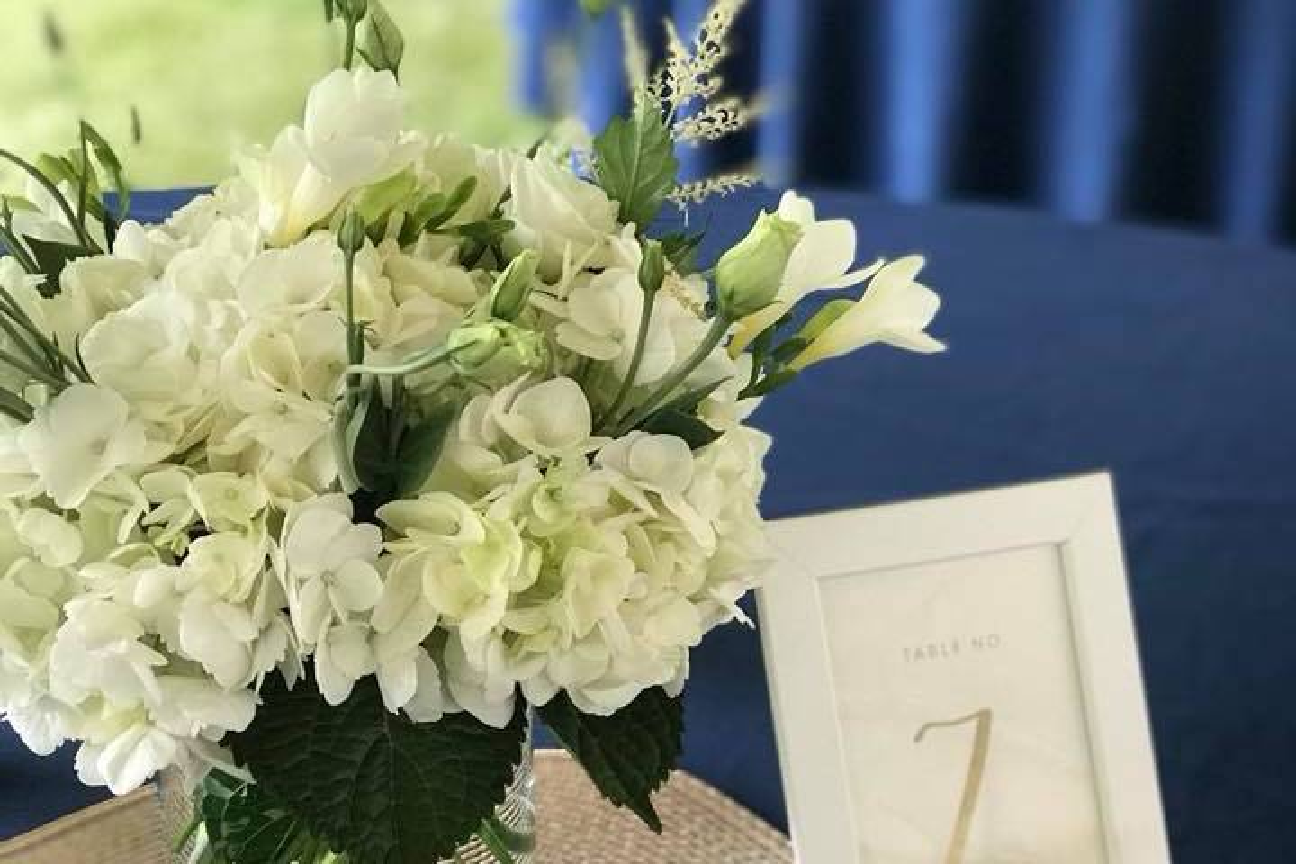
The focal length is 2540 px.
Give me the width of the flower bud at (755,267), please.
2 centimetres.
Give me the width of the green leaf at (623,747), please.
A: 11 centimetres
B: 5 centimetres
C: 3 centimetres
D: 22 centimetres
B
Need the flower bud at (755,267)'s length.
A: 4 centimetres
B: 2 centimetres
A
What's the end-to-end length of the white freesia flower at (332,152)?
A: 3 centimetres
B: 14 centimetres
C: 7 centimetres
C
